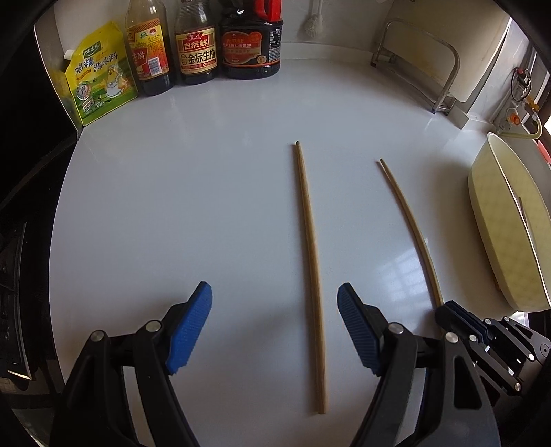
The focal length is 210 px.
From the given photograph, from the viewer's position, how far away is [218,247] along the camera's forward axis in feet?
0.500

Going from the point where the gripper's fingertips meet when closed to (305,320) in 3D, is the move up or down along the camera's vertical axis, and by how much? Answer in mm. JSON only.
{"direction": "down", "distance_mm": 26}

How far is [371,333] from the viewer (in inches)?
2.80

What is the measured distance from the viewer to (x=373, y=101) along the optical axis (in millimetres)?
273

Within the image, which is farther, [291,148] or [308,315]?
[291,148]

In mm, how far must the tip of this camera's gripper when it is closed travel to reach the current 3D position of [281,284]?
14

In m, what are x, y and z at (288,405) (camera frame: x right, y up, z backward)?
(0.009, -0.117, -0.106)

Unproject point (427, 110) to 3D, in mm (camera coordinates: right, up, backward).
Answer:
(317, 251, -300)

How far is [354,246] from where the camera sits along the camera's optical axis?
0.159m

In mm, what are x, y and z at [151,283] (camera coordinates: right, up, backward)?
(-93, -40, -136)

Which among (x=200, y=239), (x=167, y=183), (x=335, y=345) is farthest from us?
(x=167, y=183)

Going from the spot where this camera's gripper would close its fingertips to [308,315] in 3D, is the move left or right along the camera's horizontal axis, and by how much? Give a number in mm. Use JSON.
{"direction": "right", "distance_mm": 23}

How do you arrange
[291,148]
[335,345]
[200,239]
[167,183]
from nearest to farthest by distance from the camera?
[335,345]
[200,239]
[167,183]
[291,148]

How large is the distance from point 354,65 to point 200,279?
53.1 cm

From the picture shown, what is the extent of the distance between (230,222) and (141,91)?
342 millimetres

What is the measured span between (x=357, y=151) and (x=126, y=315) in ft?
0.884

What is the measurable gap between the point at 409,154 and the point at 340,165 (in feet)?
0.374

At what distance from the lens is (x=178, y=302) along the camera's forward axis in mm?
133

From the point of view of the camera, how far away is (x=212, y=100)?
0.240 metres

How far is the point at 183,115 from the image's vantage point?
0.735 ft

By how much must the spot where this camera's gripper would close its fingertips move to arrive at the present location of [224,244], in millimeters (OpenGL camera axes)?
(-37, 25, -23)

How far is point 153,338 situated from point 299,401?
106 mm

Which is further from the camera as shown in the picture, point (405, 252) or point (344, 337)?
point (405, 252)

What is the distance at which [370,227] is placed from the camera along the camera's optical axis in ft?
0.550

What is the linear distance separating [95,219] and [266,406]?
22.3 cm

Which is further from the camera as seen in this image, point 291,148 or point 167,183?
point 291,148

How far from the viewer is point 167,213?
6.38 inches
